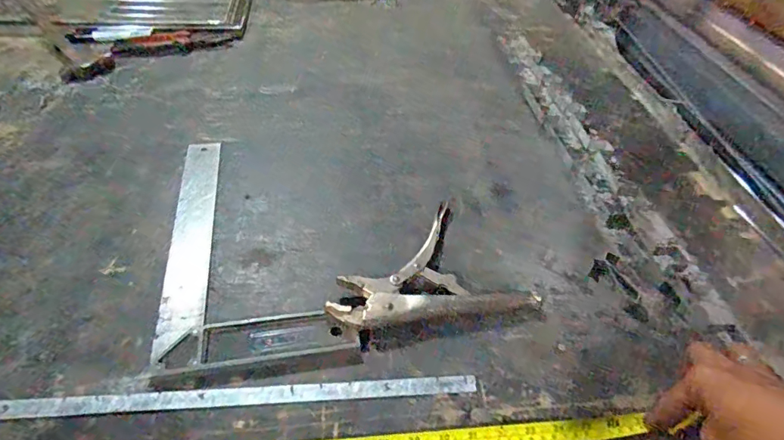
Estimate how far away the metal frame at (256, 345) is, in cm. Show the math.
Edges: (160, 359), (357, 344)
True size across the view ≈ 18.8 cm
Size in the image = sqrt((357 - 160)^2 + (359 - 344)^2) = 198 px
Focal length ≈ 470 px
Depth = focal length * true size / size in the image = 470 * 18.8 / 198 = 44.6 cm
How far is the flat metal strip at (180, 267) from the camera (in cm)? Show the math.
Edges: (197, 144), (158, 363)
True size across the view ≈ 25.8 cm
Size in the image = sqrt((197 - 158)^2 + (363 - 144)^2) = 222 px
Depth = focal length * true size / size in the image = 470 * 25.8 / 222 = 54.6 cm
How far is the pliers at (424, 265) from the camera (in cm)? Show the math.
Edges: (331, 319), (538, 295)
True size across the view ≈ 22.8 cm
Size in the image = sqrt((538 - 331)^2 + (319 - 295)^2) = 208 px
Depth = focal length * true size / size in the image = 470 * 22.8 / 208 = 51.5 cm
